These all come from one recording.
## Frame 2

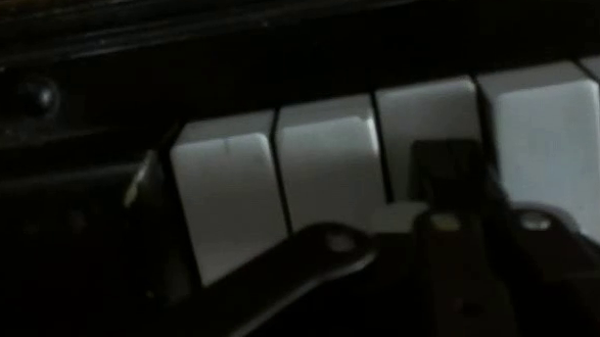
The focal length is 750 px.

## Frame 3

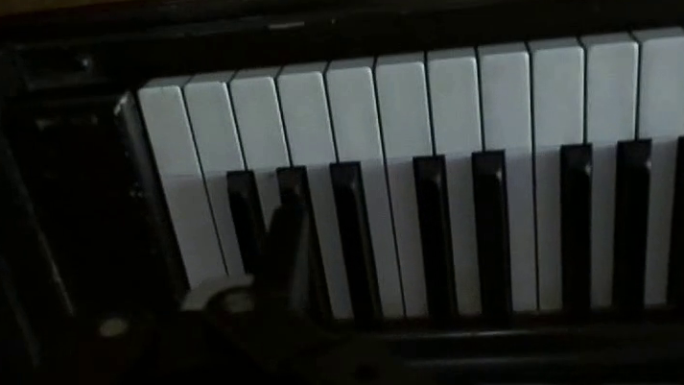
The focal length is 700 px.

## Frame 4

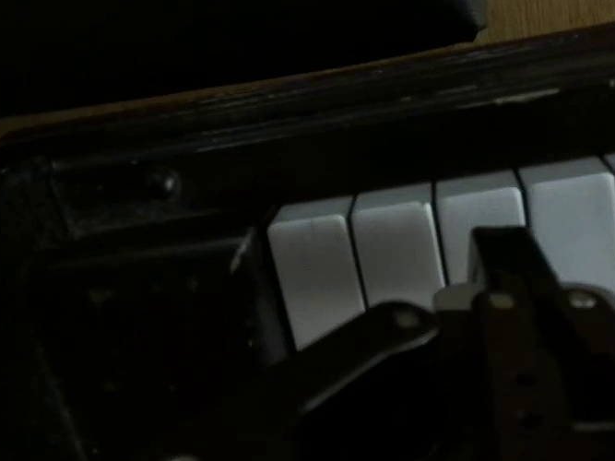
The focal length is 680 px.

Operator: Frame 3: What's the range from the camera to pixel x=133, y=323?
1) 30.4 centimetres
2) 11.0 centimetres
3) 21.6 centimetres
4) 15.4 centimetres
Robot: 2
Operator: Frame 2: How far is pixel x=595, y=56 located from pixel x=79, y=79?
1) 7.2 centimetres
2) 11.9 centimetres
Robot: 2
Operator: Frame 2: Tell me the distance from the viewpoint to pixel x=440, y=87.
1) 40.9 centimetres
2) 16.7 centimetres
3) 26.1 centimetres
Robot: 2
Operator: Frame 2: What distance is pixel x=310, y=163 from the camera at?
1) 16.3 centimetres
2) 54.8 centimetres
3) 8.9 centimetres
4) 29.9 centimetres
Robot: 1
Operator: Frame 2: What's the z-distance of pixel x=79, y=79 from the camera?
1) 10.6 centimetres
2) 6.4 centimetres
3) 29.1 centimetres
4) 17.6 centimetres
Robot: 4
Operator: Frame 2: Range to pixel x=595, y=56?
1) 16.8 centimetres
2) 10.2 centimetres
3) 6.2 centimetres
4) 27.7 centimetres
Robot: 1
